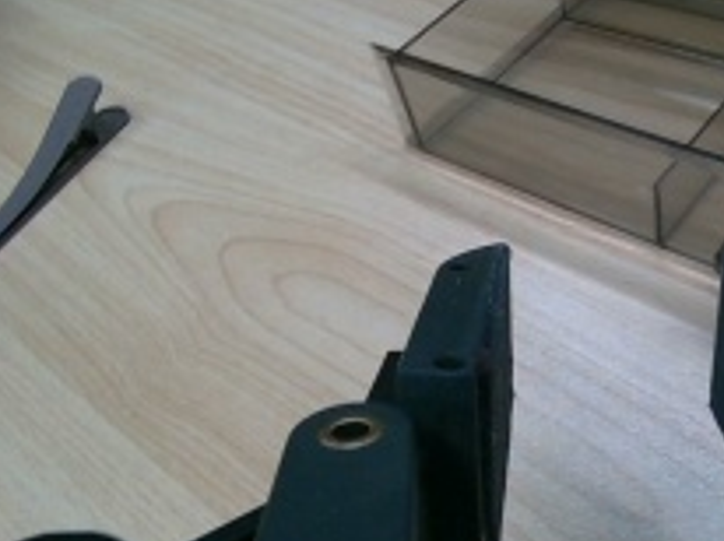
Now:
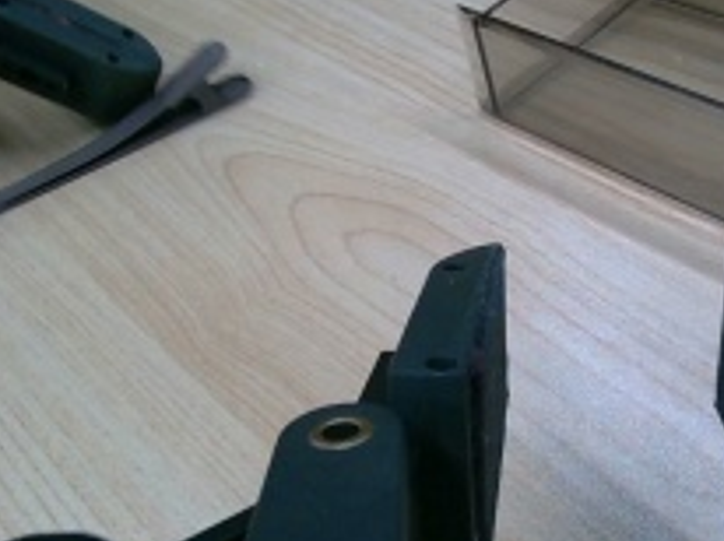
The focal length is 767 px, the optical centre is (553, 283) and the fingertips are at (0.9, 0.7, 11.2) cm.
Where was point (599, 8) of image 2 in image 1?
[520, 36]
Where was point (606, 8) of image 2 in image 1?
[527, 36]
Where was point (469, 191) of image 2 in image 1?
[396, 226]
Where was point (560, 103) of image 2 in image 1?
[484, 133]
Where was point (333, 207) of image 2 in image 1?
[262, 251]
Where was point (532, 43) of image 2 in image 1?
[447, 79]
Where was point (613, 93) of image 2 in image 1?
[534, 121]
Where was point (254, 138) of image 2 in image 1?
[182, 186]
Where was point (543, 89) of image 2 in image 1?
[466, 121]
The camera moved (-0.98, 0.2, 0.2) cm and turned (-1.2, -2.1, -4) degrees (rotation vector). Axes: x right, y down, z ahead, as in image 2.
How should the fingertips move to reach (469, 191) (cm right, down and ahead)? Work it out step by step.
Same point in image 1: (396, 226)
Lens distortion: small
With the camera's turn undone = (396, 226) rotated by (1.2, 2.1, 4) degrees = (430, 200)
Shift in x = 430 - 469 = -39 px
Pixels from centre = 430 - 553 = -123 px
Depth = (focal length × move right - pixels from centre × move ahead) / shift = (767 × (-0.98) - (-123) × 0.2) / (-39) = (-751.66 - (-24.6)) / (-39) = -727.06 / (-39) = 18.6 cm
Right of the camera = (x - centre x) × depth / focal length = (469 - 553) × 18.6 / 767 = -2.0 cm
Down from the camera = (y - centre y) × depth / focal length = (191 - 283) × 18.6 / 767 = -2.2 cm
From the fingertips = (right, down, depth) - fingertips = (-2.0, -2.2, 18.6) - (0.9, 0.7, 11.2) = (-2.9, -2.9, 7.4) cm
Between the fingers? no
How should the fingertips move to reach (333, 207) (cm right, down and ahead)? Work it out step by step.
Same point in image 1: (262, 251)
Lens distortion: small
With the camera's turn undone = (262, 251) rotated by (1.2, 2.1, 4) degrees = (297, 216)
Shift in x = 297 - 333 = -36 px
Pixels from centre = 297 - 553 = -256 px
Depth = (focal length × move right - pixels from centre × move ahead) / shift = (767 × (-0.98) - (-256) × 0.2) / (-36) = (-751.66 - (-51.2)) / (-36) = -700.46 / (-36) = 19.5 cm
Right of the camera = (x - centre x) × depth / focal length = (333 - 553) × 19.5 / 767 = -5.6 cm
Down from the camera = (y - centre y) × depth / focal length = (207 - 283) × 19.5 / 767 = -1.9 cm
From the fingertips = (right, down, depth) - fingertips = (-5.6, -1.9, 19.5) - (0.9, 0.7, 11.2) = (-6.5, -2.6, 8.3) cm
Between the fingers? no
